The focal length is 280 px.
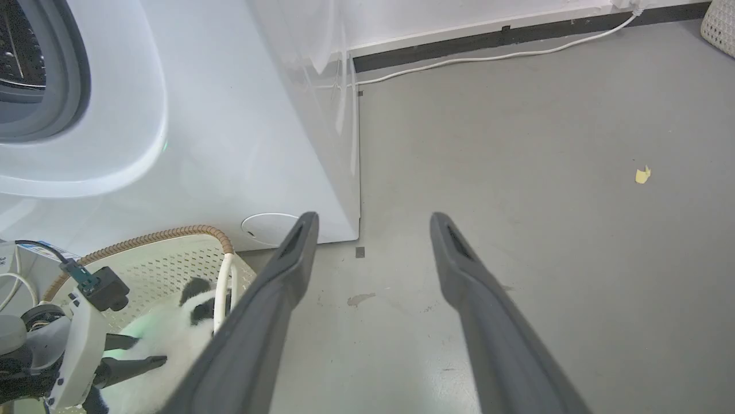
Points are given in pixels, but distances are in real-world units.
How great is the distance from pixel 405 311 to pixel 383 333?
49mm

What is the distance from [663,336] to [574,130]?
400mm

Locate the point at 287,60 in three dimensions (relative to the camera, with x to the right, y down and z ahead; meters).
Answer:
(-0.072, -0.149, 0.249)

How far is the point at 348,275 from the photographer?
503mm

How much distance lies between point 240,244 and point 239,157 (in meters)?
0.205

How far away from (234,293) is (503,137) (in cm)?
57.7

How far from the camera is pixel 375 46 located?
711mm

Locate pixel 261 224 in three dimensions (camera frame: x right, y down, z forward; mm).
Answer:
(-164, -5, 431)

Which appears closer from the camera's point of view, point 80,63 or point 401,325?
point 80,63

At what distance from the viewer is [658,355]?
35.4 cm

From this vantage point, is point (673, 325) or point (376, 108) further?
point (376, 108)

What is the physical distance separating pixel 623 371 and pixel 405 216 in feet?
1.267

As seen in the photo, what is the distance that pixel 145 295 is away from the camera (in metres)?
0.487

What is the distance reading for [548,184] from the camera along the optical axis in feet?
1.709

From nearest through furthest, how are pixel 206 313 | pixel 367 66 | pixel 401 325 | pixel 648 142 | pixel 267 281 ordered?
pixel 267 281 < pixel 206 313 < pixel 401 325 < pixel 648 142 < pixel 367 66

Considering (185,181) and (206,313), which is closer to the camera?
(185,181)

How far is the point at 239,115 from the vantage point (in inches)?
10.68

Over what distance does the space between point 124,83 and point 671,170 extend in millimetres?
814

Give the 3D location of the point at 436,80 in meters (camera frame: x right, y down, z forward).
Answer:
(0.169, -0.369, 0.705)

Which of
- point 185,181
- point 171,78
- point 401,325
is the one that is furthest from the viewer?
point 401,325

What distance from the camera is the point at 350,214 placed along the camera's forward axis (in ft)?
1.493

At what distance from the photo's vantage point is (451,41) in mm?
694

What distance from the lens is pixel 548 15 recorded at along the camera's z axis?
2.133ft
